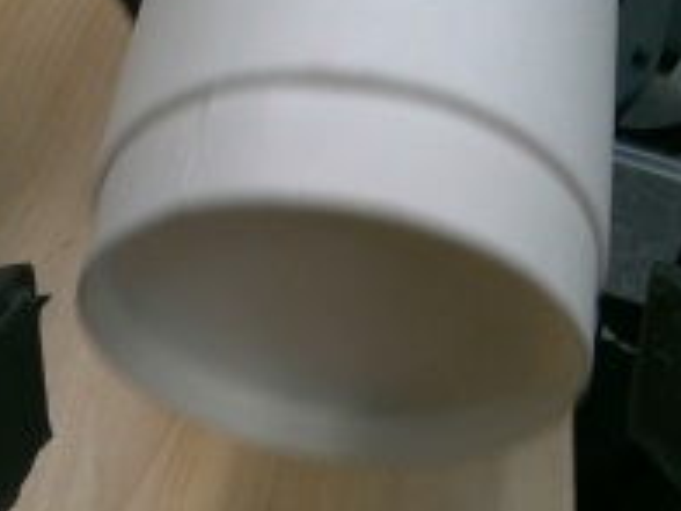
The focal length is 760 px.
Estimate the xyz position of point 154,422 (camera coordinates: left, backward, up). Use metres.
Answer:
(0.054, -0.213, -0.048)

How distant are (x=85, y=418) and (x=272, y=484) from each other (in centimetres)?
5.6

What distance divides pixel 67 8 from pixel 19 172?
0.100 metres

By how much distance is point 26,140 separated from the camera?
0.267m

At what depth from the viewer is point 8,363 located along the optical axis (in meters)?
0.081

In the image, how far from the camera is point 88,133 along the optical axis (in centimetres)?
27.7

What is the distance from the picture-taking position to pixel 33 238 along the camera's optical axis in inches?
9.51

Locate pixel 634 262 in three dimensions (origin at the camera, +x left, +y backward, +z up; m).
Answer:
(-0.463, -1.257, -0.011)

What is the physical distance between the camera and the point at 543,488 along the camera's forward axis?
230mm

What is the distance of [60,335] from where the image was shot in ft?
0.727

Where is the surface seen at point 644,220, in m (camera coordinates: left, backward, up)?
(-0.504, -1.323, 0.058)

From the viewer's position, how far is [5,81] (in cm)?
28.4

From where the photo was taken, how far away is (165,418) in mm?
214

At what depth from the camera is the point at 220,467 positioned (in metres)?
0.209
